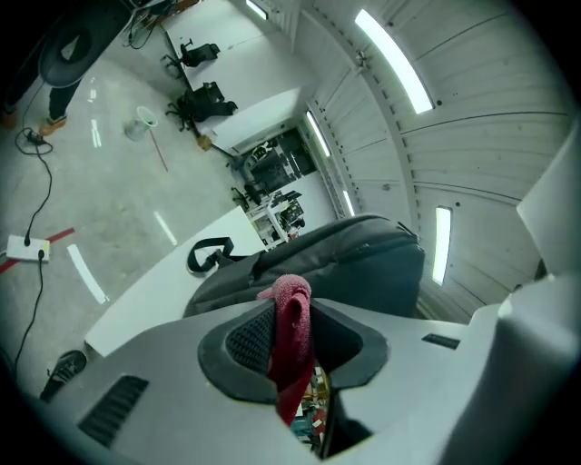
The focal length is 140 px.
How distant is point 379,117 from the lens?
1400 mm

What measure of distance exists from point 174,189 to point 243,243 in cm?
147.8

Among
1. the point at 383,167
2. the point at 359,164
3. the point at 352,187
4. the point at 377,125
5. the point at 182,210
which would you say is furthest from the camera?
the point at 352,187

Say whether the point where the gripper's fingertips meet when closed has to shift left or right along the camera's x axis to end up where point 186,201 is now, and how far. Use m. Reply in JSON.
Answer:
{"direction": "left", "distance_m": 1.342}

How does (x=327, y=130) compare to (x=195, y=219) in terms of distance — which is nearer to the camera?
(x=195, y=219)

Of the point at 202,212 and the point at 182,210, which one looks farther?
the point at 202,212

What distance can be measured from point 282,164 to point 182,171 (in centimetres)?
327.0

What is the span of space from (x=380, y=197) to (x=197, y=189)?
3.565 meters

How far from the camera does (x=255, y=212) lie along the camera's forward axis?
296.3 cm

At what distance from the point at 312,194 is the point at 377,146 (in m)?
2.676

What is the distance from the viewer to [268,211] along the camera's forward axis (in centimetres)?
191.3

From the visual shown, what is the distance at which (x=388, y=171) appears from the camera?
2100 millimetres

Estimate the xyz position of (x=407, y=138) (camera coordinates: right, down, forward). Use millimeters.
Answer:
(1620, -1332, 1361)

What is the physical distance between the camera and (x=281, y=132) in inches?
155.18

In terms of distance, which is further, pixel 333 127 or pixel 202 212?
pixel 333 127

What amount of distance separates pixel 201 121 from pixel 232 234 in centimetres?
308.0

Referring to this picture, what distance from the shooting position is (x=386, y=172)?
2.175 m

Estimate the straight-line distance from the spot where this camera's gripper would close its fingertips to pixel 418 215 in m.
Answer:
2.807

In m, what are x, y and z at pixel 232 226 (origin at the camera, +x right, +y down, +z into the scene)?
(-0.276, -0.030, 0.613)

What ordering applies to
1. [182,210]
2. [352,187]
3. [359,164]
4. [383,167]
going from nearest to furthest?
1. [182,210]
2. [383,167]
3. [359,164]
4. [352,187]

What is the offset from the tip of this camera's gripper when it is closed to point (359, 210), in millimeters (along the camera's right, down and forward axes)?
(2083, -754, 3836)

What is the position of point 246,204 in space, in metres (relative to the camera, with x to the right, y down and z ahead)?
(-1.115, -0.694, 3.246)

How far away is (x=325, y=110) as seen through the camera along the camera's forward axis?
2726 millimetres

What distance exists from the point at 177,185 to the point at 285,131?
3965mm

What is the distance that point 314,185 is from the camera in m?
4.462

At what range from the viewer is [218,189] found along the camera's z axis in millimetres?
2433
